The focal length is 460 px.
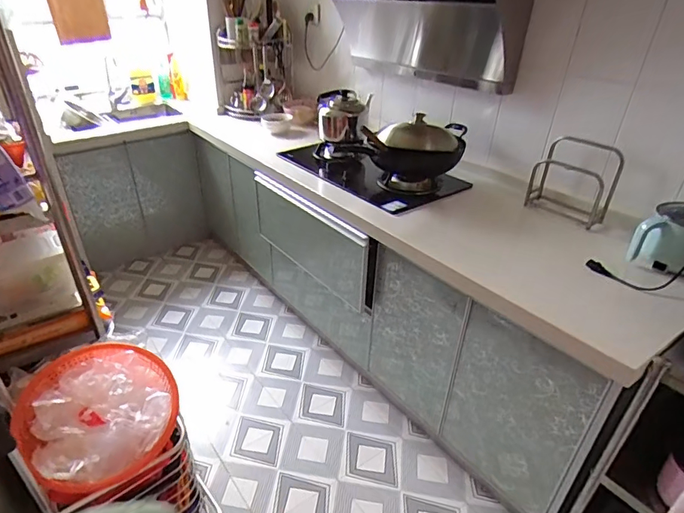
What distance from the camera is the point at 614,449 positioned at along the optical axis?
1133 mm

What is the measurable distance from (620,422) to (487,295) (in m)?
0.406

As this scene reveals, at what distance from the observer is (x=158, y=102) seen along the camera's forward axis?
102.54 inches

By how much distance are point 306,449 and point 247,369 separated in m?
0.493

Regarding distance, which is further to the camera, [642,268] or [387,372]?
[387,372]

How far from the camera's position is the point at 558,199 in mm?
1611

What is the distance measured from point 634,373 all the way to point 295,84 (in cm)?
209.9

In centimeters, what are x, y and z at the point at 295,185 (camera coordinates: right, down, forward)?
(-19.0, -27.8, 179.1)

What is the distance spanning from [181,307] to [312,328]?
28.00 inches

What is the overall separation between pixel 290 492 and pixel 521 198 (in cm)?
131.9

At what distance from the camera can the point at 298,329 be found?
229.7 centimetres

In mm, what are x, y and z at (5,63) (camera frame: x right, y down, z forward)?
(-742, -425, 960)

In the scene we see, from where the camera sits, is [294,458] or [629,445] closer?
[629,445]

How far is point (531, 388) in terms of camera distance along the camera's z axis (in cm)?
124.6

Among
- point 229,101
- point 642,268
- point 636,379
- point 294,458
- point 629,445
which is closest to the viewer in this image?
point 636,379

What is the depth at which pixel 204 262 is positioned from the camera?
8.984 feet

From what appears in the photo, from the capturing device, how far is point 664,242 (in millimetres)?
1284

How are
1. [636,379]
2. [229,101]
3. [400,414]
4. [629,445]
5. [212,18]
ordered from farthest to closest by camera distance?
[229,101] → [212,18] → [400,414] → [629,445] → [636,379]

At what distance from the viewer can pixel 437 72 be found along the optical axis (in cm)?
181.2

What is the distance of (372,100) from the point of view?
1897 millimetres

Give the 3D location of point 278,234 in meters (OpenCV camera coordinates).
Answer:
(-0.289, -0.098, 2.016)

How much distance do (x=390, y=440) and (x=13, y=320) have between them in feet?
4.434

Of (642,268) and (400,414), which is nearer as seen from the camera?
(642,268)
